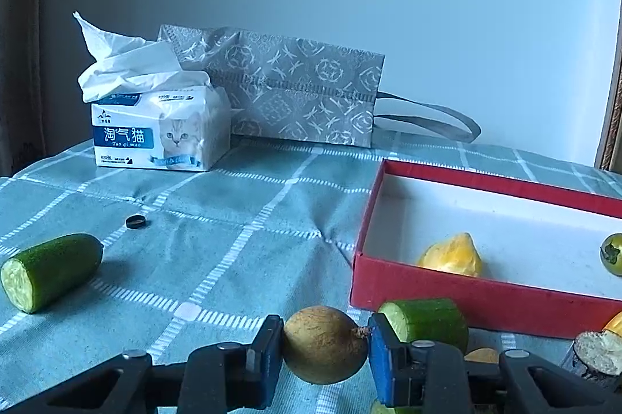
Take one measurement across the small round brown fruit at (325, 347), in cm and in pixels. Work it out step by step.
Physical size ≈ 2.6 cm
Opposite edges: (325, 306), (325, 384)
Apparent size = 384 − 306 = 78 px
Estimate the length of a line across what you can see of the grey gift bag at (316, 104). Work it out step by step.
Physical size ≈ 11.9 cm
Opposite edges: (311, 141), (325, 43)
Apparent size = √((325 − 311)² + (141 − 43)²) = 99 px
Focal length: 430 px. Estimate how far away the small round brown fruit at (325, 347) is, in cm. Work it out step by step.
Depth = focal length × physical size ÷ apparent size = 430 × 2.6 ÷ 78 = 14.3 cm
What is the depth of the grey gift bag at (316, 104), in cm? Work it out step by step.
Depth = focal length × physical size ÷ apparent size = 430 × 11.9 ÷ 99 = 51.7 cm
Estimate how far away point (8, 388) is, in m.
0.15
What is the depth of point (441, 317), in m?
0.19
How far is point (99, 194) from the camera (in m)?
0.35
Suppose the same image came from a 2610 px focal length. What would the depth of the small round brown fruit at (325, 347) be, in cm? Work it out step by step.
Depth = focal length × physical size ÷ apparent size = 2610 × 2.6 ÷ 78 = 87.0 cm
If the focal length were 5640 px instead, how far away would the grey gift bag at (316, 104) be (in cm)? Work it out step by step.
Depth = focal length × physical size ÷ apparent size = 5640 × 11.9 ÷ 99 = 677.9 cm
